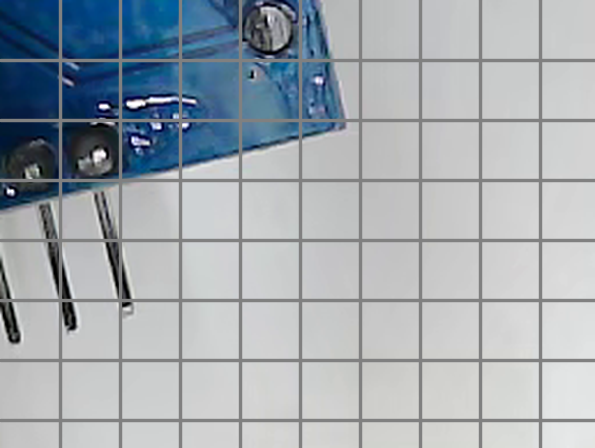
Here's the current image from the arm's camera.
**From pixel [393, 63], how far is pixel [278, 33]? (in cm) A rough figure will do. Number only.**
8

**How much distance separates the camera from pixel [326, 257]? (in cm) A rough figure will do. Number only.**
22

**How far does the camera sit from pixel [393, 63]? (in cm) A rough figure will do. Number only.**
21

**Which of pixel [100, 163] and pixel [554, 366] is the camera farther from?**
pixel [554, 366]

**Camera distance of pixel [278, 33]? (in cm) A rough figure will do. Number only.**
13

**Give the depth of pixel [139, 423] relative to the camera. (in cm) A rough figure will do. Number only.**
22

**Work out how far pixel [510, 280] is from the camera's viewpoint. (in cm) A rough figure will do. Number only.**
22

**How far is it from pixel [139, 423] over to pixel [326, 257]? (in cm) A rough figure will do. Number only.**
3

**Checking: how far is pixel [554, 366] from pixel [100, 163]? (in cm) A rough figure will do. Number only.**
11

